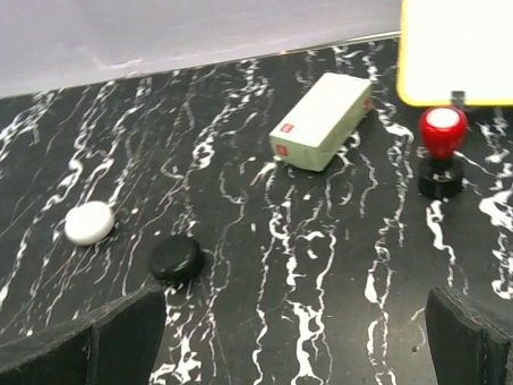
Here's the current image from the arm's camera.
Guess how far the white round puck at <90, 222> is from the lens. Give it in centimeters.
45.2
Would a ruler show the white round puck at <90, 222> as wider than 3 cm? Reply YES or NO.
YES
